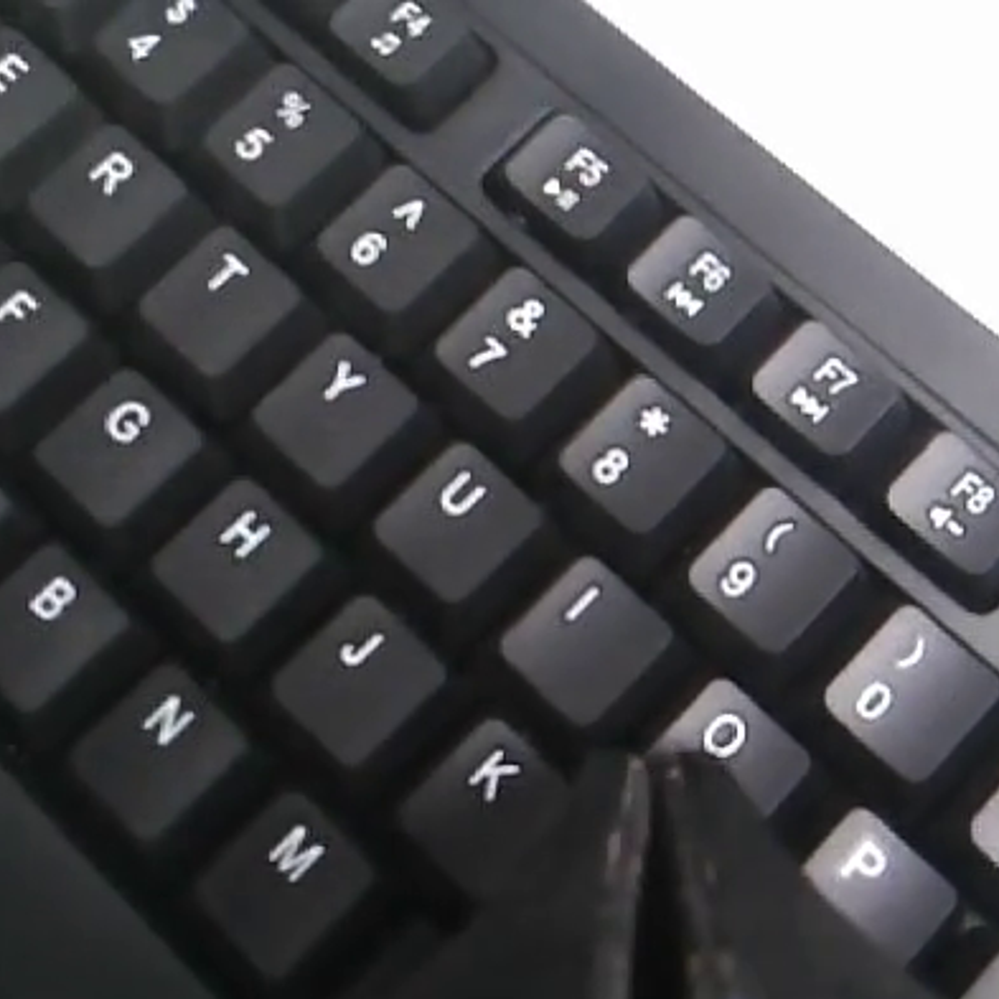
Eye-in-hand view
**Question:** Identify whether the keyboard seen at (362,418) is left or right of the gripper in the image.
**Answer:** left

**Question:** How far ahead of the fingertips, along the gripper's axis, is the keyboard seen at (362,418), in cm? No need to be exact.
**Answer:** 3

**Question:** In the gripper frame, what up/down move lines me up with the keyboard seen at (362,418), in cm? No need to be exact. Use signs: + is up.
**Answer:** 4

